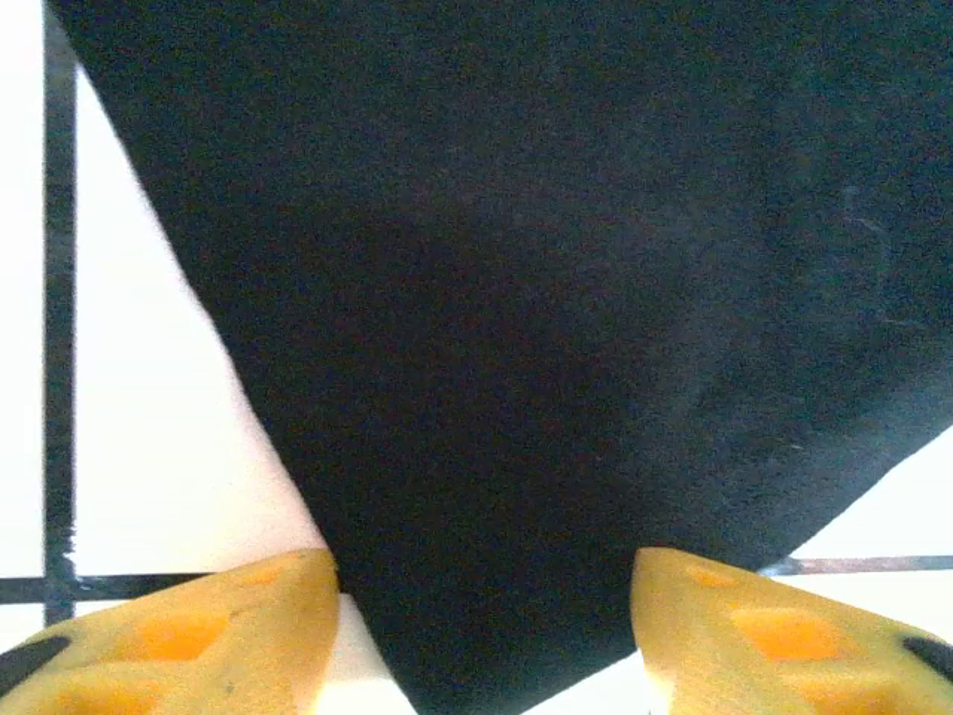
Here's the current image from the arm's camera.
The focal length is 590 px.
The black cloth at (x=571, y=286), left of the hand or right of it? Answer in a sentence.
With respect to the fingers, the black cloth is located on the right.
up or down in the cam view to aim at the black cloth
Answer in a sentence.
Aiming the end effector at the black cloth requires, in the camera image, a move up.
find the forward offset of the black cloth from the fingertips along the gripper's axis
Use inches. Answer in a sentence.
Along the tool axis, the black cloth sits beyond the tool tip by 0.8 inches.
